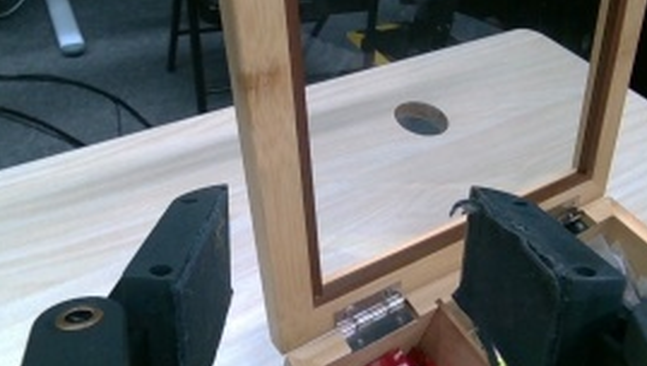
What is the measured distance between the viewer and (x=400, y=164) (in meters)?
0.234

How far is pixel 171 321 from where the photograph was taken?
2.85 inches

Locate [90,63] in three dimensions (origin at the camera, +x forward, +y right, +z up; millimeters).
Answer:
(1533, -692, 352)

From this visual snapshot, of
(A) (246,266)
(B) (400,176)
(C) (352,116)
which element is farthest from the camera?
(A) (246,266)

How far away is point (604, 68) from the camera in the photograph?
28.6cm

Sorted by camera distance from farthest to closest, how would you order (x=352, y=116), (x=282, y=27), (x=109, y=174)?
(x=109, y=174), (x=352, y=116), (x=282, y=27)

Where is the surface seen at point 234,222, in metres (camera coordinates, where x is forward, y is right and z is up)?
(0.369, -0.063, -0.028)

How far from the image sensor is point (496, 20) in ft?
0.780

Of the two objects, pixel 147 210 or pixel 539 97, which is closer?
pixel 539 97

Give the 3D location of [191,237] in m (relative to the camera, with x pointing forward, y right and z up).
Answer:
(0.085, -0.022, -0.009)

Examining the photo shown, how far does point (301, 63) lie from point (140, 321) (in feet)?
0.413

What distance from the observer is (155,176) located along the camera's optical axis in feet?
1.278

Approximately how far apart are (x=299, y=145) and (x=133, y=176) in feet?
0.778

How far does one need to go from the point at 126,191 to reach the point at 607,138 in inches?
12.44

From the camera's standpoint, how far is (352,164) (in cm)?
21.8

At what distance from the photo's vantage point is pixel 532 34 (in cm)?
25.5

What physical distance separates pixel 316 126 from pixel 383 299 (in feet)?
0.307

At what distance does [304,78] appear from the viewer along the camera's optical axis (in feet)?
0.609

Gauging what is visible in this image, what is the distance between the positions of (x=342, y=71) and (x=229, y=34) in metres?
0.048

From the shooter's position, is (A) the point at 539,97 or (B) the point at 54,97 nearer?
(A) the point at 539,97

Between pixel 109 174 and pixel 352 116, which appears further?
pixel 109 174

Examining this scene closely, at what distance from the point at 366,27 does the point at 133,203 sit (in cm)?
23.9

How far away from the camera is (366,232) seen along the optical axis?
0.235 metres
